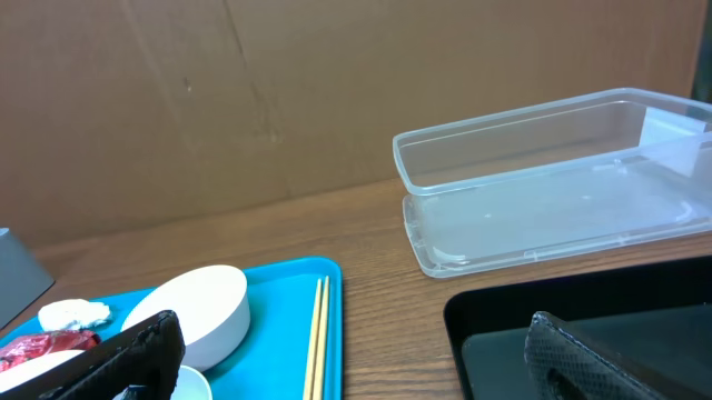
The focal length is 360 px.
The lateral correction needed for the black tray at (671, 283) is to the right.
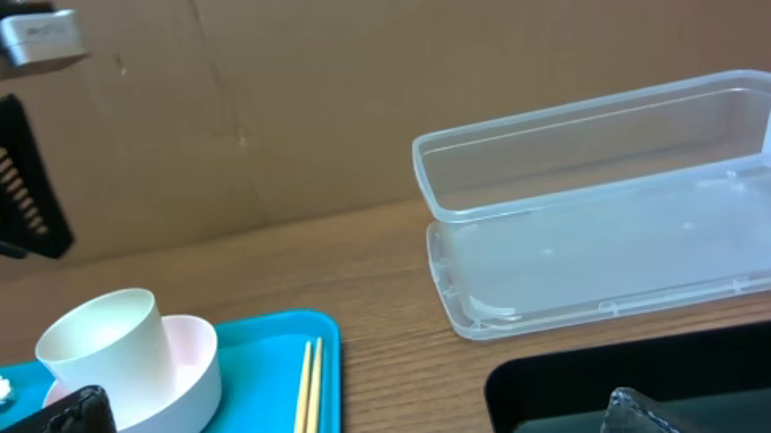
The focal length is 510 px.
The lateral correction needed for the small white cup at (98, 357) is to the left.
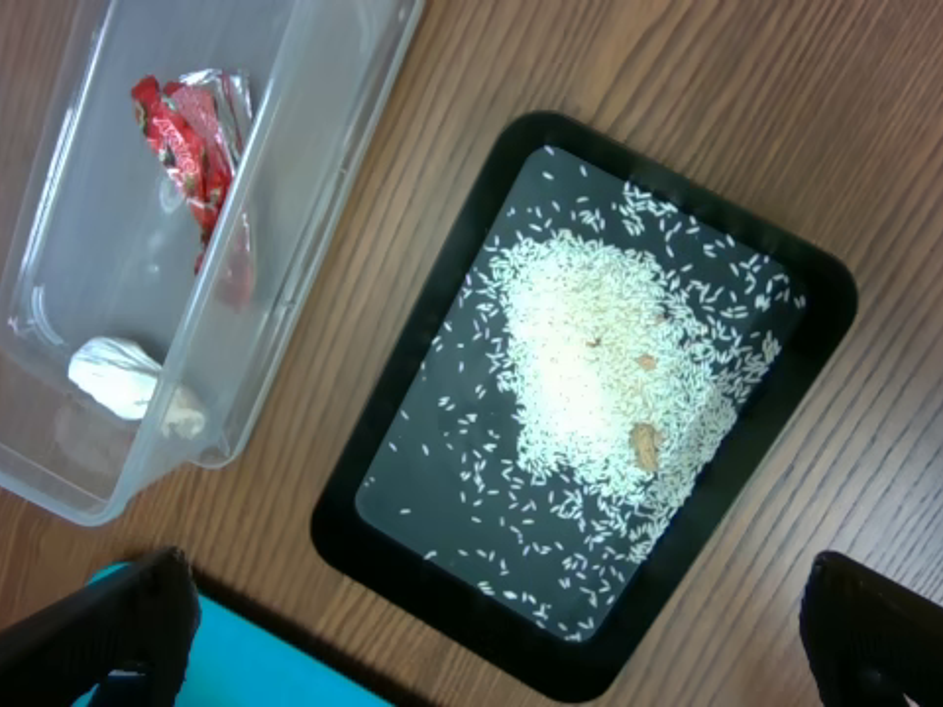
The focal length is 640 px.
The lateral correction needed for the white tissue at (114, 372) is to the left.
